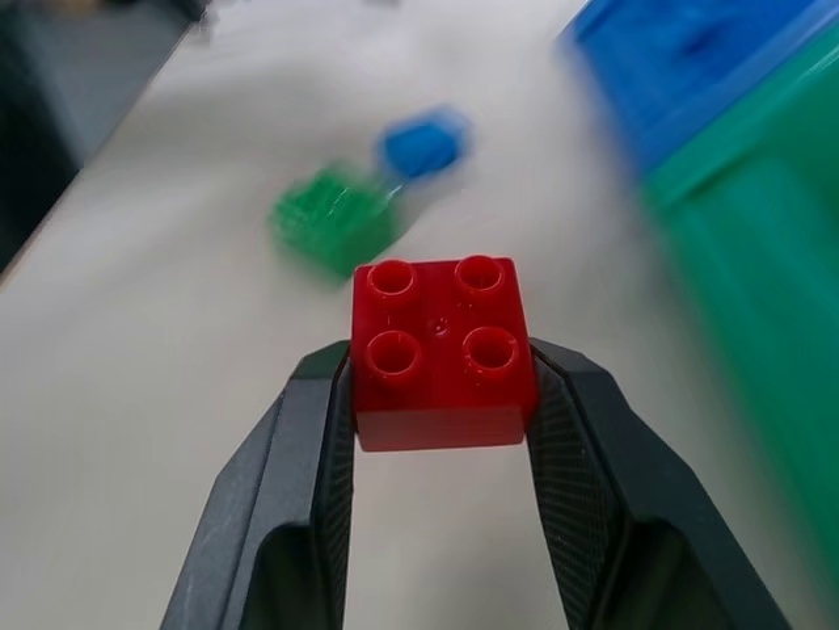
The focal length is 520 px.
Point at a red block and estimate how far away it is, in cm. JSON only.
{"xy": [441, 353], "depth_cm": 8.8}
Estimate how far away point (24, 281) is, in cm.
18.4
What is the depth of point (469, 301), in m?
0.093
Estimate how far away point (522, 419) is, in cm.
8.7
